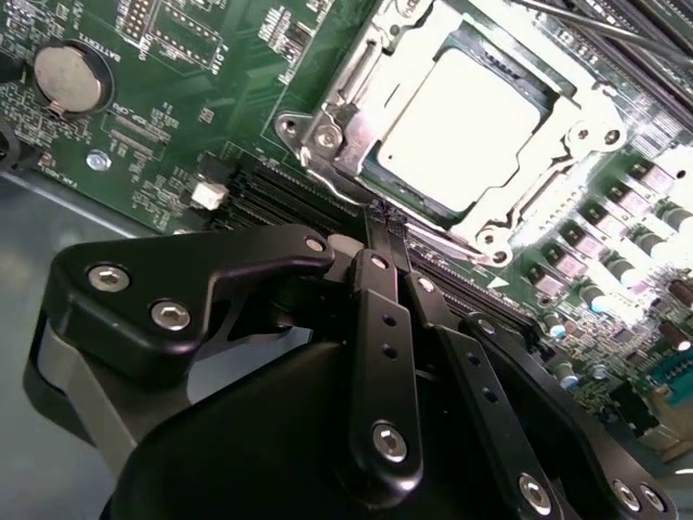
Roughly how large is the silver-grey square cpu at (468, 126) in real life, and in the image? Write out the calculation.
True size: about 4.2 cm
Edges: (422, 193), (501, 79)
Size in the image = sqrt((501 - 422)^2 + (193 - 79)^2) = 139 px
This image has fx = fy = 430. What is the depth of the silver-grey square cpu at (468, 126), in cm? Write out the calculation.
Distance from the camera = focal length * true size / size in the image = 430 * 4.2 / 139 = 13.0 cm
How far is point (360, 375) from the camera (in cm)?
7.4
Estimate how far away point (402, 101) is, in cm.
13.3
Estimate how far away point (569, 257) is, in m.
0.160
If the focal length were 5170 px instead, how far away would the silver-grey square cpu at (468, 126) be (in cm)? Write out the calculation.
Distance from the camera = focal length * true size / size in the image = 5170 * 4.2 / 139 = 156.2 cm
